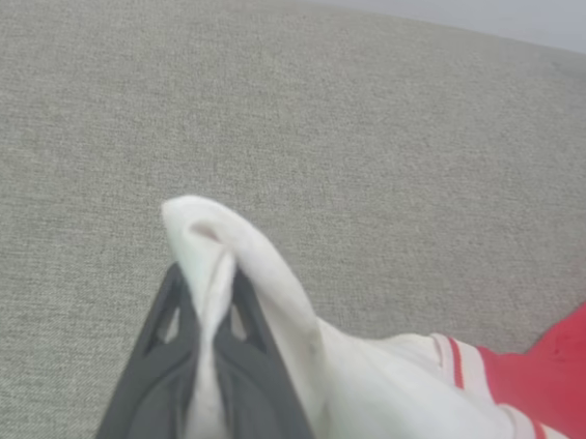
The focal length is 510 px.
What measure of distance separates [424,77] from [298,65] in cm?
9.5

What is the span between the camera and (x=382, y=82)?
0.353 metres

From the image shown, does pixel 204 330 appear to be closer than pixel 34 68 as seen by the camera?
Yes

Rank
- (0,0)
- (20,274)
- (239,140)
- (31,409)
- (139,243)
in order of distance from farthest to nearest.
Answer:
(0,0) > (239,140) > (139,243) > (20,274) > (31,409)

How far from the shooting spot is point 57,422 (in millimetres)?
162

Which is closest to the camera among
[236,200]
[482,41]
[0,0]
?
[236,200]

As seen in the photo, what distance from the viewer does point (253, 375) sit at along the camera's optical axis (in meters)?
0.071

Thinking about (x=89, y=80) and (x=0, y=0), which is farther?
(x=0, y=0)

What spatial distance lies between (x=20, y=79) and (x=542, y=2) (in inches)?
25.02

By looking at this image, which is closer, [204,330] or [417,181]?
[204,330]

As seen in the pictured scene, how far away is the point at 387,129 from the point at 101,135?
0.544ft

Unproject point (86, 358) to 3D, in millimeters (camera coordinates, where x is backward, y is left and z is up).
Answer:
(-178, 75, -51)

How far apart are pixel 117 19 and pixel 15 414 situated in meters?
0.271

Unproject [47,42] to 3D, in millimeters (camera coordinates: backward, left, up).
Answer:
(-296, 149, 108)

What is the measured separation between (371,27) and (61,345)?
345mm

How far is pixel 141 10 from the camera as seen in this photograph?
1.163 ft

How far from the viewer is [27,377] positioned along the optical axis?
0.167 meters

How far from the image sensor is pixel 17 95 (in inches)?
10.05

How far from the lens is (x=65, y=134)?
245 millimetres

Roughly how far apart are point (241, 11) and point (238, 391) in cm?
36.6

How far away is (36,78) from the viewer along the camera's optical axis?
0.882 ft

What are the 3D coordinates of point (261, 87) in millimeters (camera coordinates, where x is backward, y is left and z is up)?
(-314, 19, 81)

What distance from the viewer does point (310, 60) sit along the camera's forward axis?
0.353m
